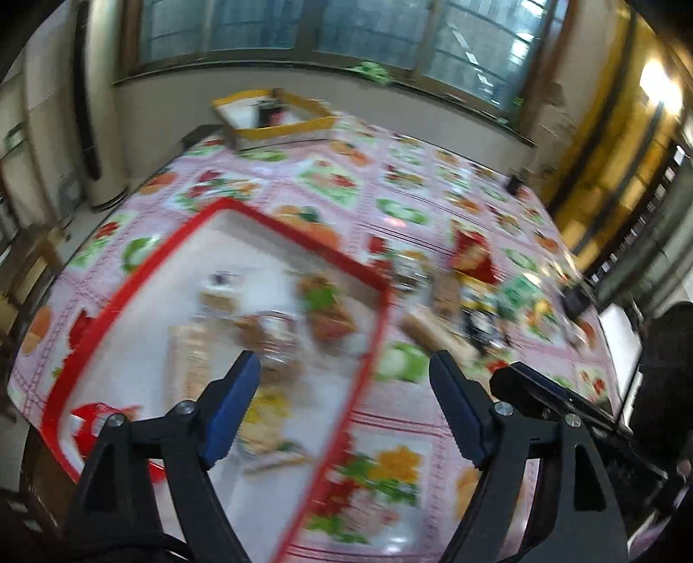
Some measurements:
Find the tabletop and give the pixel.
column 403, row 225

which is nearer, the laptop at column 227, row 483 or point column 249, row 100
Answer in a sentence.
I can't find the laptop in this picture.

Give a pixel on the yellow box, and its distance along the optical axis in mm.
column 277, row 116, 396 millimetres

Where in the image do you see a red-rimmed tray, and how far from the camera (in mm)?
column 129, row 286, 167 millimetres

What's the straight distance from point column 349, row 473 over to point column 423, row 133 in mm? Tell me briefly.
Roughly 1431 millimetres.

